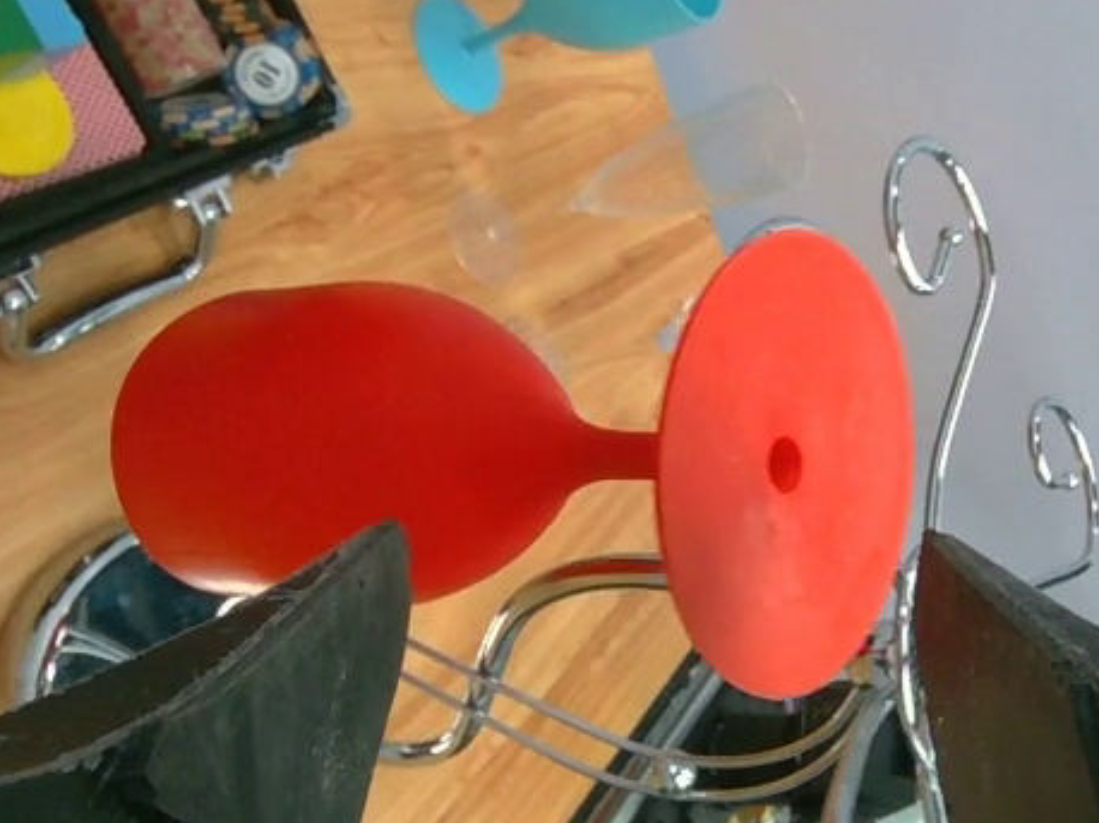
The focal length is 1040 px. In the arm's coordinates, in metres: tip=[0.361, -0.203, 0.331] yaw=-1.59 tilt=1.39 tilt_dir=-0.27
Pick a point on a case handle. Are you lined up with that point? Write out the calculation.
Case handle: at (8, 301)
Going straight down, the gripper lands at: (656, 541)
Offset right in the image ≈ 0.010 m (measured in the arm's xy plane; from this camera angle, the point appears left of the landing spot)
Offset up in the image ≈ 0.129 m
Image right, in the arm's axes = (cos(yaw), sin(yaw)) = (cos(-1.59), sin(-1.59)) = (-0.019, -1.000)
Image up, in the arm's axes = (-sin(yaw), cos(yaw)) = (1.000, -0.019)
Move = offset right × image right + offset up × image up = 0.010 × (-0.019, -1.000) + 0.129 × (1.000, -0.019) = (0.129, -0.012) m
Goal = tip + move = (0.361, -0.203) + (0.129, -0.012) = (0.490, -0.215) m
Length of the move = √(0.129² + (-0.012)²) = 0.130 m
Lined up (within 0.02 m)? 0.130 ≥ 0.02, so no
